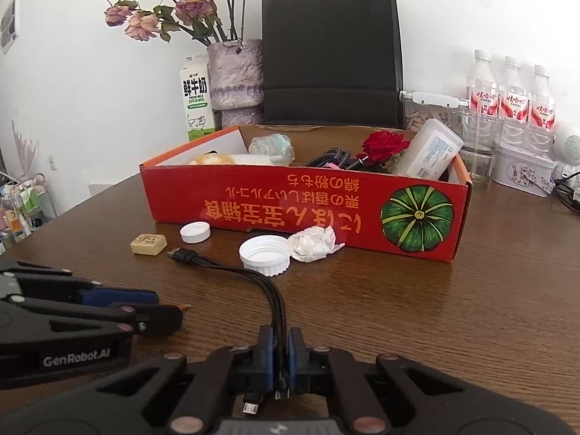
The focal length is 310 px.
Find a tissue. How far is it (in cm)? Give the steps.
Position in the image: (312, 244)
Edge pixels: (291, 251), (335, 236)
Apparent size = sqrt((335 - 291)^2 + (251 - 236)^2) = 46 px
Actual size: about 3.9 cm
Distance from the camera = focal length * actual size / apparent size = 310 * 3.9 / 46 = 26.3 cm
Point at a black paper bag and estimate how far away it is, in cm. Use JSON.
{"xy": [331, 44], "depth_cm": 43.5}
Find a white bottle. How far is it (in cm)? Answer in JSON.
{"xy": [482, 82], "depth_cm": 39.1}
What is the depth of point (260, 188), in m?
0.266
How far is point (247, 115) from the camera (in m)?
0.590
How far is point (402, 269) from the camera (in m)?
0.236
